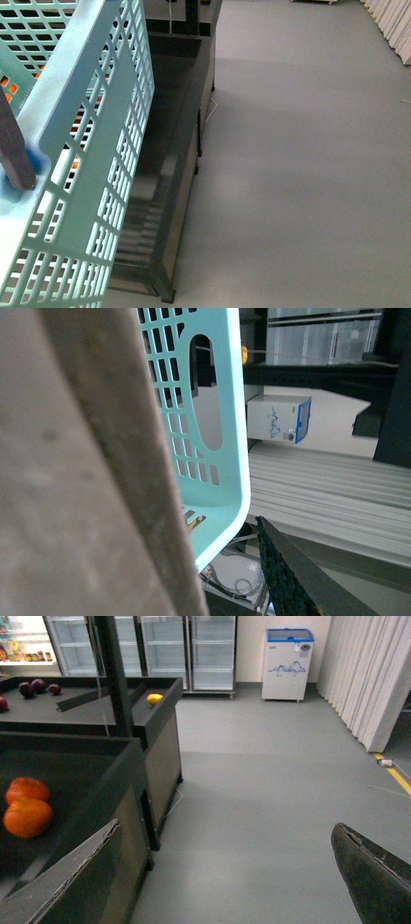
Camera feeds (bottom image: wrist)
From the camera's point of view, is the spot at pixel (397, 860) more than 100 mm away? Yes or no?
=> no
Depth reading at the spot at pixel (46, 908)?
=> 60 mm
Estimate the true distance between the spot at pixel (380, 872) and the spot at pixel (397, 860).
=> 6 mm
What's the distance from my viewpoint to the spot at pixel (380, 872)?
=> 76 mm
